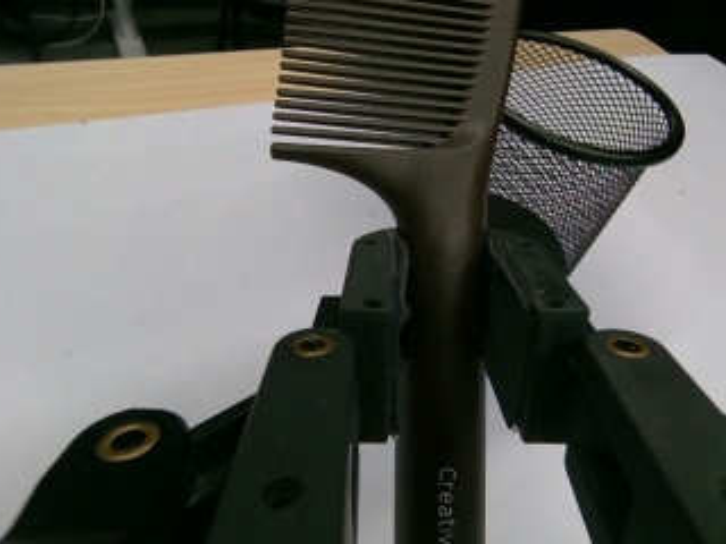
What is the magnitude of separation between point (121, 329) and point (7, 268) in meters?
0.055

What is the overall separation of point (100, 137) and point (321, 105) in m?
0.222

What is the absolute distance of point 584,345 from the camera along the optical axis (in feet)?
0.232

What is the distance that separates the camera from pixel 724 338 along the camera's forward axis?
243mm

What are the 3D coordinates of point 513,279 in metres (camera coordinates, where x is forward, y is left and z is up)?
(0.084, -0.026, -0.001)

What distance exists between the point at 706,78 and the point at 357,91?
1.743 feet

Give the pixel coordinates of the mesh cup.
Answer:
(588,148)

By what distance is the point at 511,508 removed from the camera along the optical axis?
0.174 meters

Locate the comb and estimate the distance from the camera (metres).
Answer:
(439, 227), 0.094 metres

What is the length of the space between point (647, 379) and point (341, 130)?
66 millimetres

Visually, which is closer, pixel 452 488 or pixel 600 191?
pixel 452 488

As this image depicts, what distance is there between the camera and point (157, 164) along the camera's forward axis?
0.261 meters

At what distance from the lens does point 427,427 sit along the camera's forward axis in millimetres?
92

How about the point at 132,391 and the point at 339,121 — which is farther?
the point at 132,391

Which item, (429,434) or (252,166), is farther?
(252,166)

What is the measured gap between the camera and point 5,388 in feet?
0.585

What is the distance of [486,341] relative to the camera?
97mm

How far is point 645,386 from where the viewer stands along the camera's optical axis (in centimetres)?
6.0

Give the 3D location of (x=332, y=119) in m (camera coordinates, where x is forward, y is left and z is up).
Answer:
(0.092, 0.005, 0.028)
